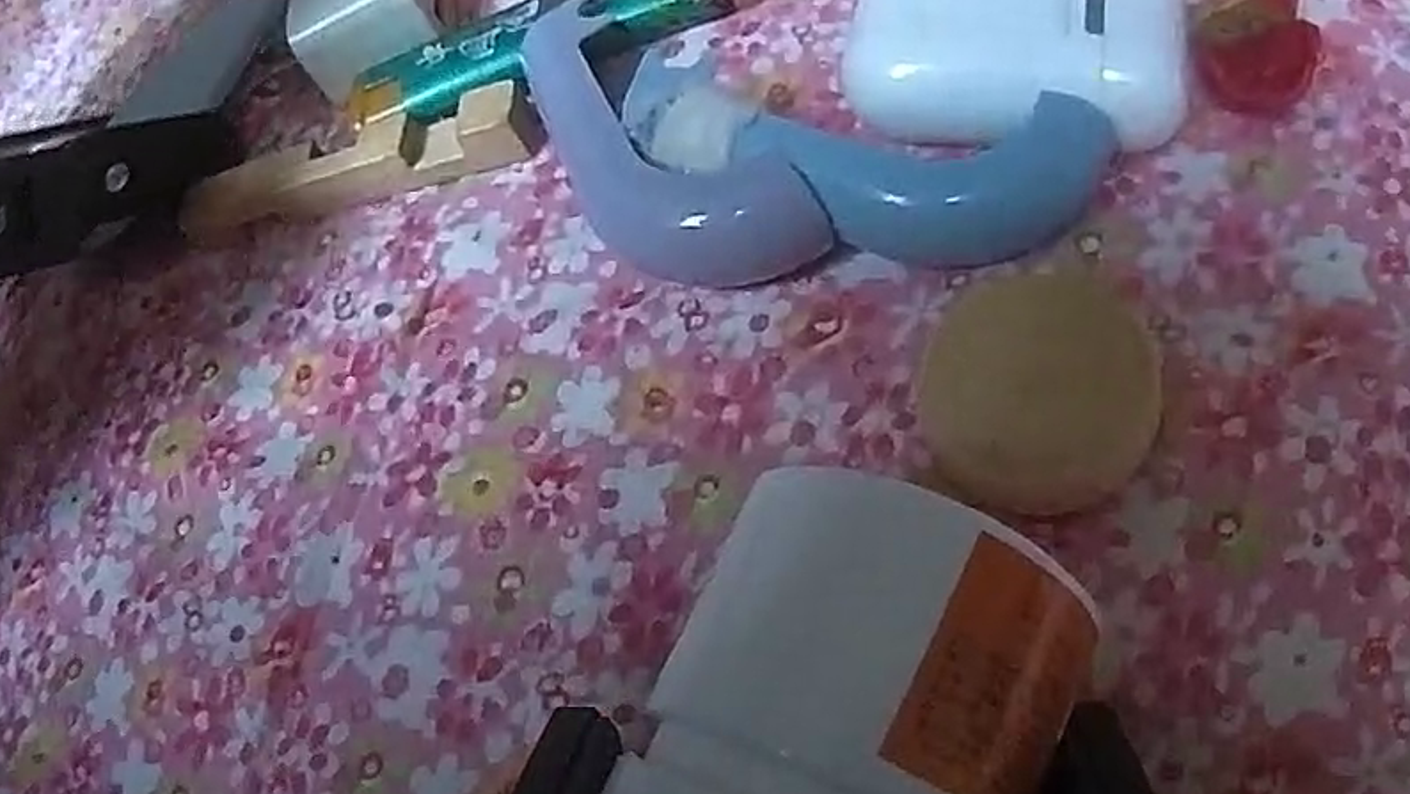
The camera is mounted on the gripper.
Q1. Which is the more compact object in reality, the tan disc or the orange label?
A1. orange label

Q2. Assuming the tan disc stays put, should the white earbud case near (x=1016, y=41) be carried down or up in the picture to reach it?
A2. down

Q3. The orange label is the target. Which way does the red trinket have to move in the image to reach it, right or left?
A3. left

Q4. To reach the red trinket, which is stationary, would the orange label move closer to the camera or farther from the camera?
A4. farther

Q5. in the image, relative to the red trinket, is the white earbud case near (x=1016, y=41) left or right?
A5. left

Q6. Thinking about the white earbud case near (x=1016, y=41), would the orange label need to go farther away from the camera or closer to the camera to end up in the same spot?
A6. farther

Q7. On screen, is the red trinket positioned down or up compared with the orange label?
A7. up

